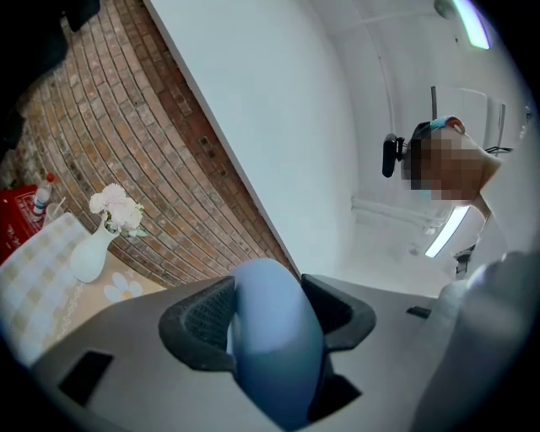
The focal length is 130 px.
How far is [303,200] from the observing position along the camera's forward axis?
3.485 feet

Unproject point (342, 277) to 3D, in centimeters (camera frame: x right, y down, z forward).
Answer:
(186.9, 160.3, 285.5)

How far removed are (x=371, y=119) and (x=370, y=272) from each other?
334.0 centimetres

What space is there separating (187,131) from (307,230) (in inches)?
48.93

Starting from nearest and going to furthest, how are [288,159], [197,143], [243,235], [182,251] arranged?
[197,143]
[182,251]
[288,159]
[243,235]

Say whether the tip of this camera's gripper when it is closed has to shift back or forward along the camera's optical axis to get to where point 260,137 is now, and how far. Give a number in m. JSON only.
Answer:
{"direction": "forward", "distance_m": 0.536}

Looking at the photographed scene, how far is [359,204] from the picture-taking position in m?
2.06

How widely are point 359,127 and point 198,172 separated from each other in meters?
2.26

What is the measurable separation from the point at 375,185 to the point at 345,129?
1.26m

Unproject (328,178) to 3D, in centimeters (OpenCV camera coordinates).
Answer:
(62.7, -39.6, 126.2)

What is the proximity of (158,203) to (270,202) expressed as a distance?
25.80 inches

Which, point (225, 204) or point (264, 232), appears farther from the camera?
point (264, 232)

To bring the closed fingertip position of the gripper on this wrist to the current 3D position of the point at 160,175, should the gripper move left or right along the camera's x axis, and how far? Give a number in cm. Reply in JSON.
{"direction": "left", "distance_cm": 56.3}

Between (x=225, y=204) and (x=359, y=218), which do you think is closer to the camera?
(x=225, y=204)

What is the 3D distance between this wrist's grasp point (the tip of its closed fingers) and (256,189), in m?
0.66

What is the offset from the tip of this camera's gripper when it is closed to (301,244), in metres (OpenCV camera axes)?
(0.314, 0.240, 1.143)

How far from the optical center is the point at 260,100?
56.8 centimetres

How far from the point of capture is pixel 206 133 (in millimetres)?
598

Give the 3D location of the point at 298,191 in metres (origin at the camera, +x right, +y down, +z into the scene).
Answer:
(0.224, -0.192, 0.982)

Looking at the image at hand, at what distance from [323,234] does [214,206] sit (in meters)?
1.34

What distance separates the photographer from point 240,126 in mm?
559

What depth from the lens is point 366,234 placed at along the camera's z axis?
2.67 metres

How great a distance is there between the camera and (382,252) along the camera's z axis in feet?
8.32

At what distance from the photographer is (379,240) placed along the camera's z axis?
2476mm

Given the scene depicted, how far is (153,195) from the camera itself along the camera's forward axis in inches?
20.25

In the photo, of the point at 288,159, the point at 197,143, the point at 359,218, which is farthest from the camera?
the point at 359,218

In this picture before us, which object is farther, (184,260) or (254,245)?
(254,245)
